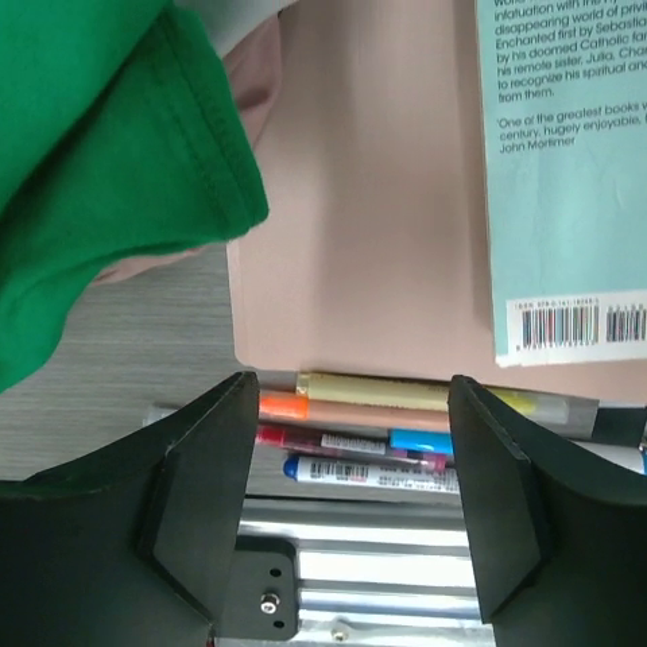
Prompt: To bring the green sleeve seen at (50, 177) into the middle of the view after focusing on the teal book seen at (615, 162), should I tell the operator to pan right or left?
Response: left

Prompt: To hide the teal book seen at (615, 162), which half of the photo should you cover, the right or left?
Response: right

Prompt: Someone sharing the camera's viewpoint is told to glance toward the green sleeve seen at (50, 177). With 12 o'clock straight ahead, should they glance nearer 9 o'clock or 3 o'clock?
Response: 9 o'clock

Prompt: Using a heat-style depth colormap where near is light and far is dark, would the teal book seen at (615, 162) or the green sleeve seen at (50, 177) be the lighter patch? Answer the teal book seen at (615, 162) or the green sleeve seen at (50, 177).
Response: the green sleeve

